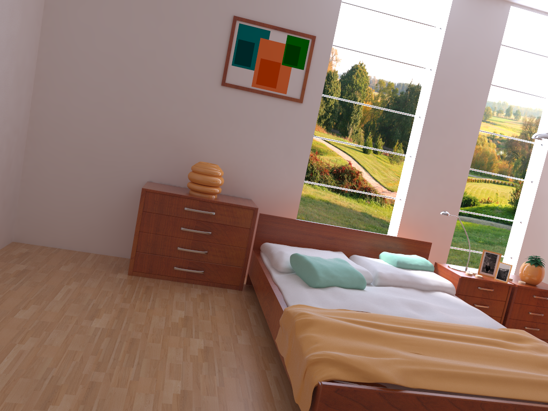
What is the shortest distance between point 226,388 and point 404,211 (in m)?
2.46

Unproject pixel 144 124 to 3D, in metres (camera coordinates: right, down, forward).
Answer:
(-0.97, -0.60, 3.55)

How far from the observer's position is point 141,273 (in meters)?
3.31

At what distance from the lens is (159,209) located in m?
3.27

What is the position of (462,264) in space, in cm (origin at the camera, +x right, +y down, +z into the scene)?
(243, 76, 613)

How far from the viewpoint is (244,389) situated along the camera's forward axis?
2.10 metres

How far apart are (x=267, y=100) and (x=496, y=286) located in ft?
7.21

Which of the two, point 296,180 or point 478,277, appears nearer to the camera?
point 478,277

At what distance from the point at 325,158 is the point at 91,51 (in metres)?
3.27

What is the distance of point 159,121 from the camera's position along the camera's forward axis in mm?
3565

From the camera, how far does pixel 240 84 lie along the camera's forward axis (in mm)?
3615

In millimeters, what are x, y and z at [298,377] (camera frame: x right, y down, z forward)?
(97, 684, 1887)

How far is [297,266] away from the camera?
2.92 meters

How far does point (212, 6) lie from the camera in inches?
138

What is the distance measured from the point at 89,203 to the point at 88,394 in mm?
2010

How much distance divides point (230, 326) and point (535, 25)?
5.37 meters

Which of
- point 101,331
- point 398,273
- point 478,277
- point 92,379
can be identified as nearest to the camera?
point 92,379

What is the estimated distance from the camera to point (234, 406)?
6.41ft

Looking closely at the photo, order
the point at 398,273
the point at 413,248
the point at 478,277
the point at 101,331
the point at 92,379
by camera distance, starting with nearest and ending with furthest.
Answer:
1. the point at 92,379
2. the point at 101,331
3. the point at 398,273
4. the point at 478,277
5. the point at 413,248

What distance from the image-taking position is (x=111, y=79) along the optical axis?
346cm

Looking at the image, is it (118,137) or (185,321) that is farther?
(118,137)

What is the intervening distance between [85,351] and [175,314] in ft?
2.24

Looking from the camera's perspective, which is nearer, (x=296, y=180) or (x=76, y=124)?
(x=76, y=124)
